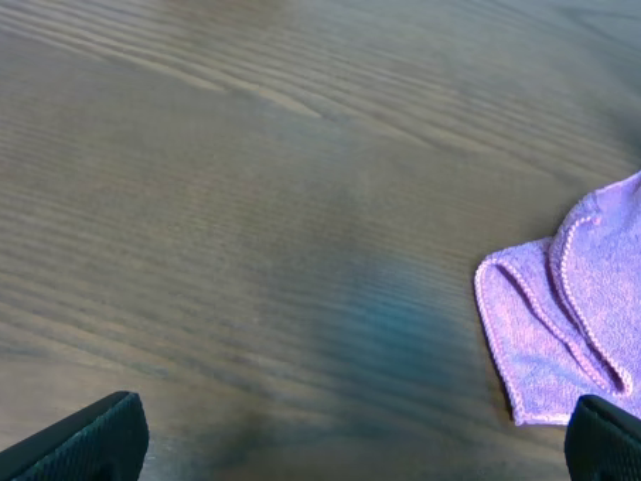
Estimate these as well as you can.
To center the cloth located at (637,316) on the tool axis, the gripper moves 157 millimeters right and 69 millimeters down.
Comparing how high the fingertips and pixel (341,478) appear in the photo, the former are higher.
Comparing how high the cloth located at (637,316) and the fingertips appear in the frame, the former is higher.
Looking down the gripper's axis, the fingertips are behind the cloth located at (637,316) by 141 millimeters.
